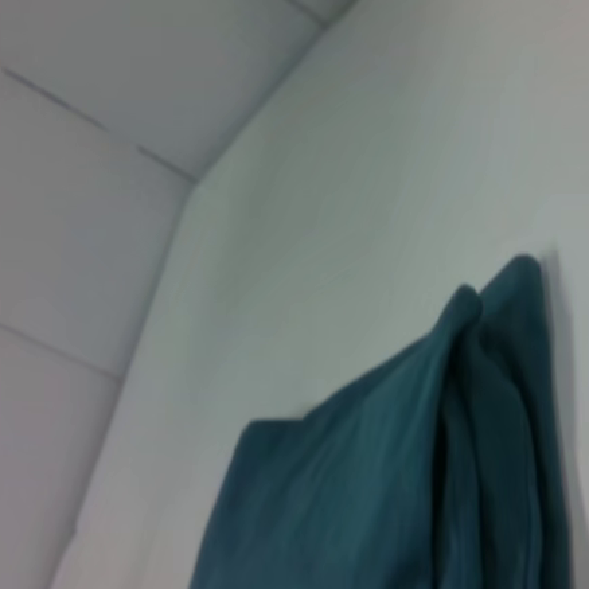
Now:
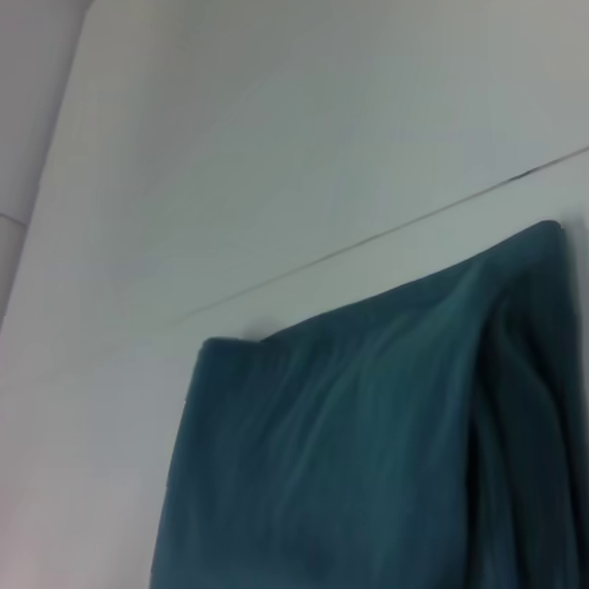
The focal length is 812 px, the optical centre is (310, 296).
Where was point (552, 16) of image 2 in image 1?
[531, 103]
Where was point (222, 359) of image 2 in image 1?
[260, 436]
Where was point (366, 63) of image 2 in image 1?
[392, 177]
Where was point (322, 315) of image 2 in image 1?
[347, 385]
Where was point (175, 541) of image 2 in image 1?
[199, 588]
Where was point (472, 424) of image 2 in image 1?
[441, 417]
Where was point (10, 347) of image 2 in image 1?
[100, 484]
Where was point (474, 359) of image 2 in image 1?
[443, 362]
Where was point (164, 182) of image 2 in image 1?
[233, 312]
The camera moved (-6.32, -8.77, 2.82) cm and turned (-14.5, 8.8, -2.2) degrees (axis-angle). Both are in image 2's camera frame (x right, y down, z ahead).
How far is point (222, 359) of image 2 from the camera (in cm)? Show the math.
Match in image 1: (260, 436)
Lens distortion: small
With the camera's turn undone = (260, 436) rotated by (14.5, -8.8, 2.2) degrees = (132, 225)
Shift in y = 225 - 359 = -134 px
Pixels from centre = 225 - 296 = -71 px
Depth = (focal length · move down - pixels from centre · move ahead) / shift = (812 · (-8.77) - (-71) · 2.82) / (-134) = (-7121.24 - (-200.22)) / (-134) = -6921.02 / (-134) = 51.6 cm
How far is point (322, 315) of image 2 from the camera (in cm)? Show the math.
Match in image 1: (347, 385)
Lens distortion: small
With the camera's turn undone = (347, 385) rotated by (14.5, -8.8, 2.2) degrees = (222, 177)
Shift in y = 177 - 315 = -138 px
Pixels from centre = 177 - 296 = -119 px
Depth = (focal length · move down - pixels from centre · move ahead) / shift = (812 · (-8.77) - (-119) · 2.82) / (-138) = (-7121.24 - (-335.58)) / (-138) = -6785.66 / (-138) = 49.2 cm
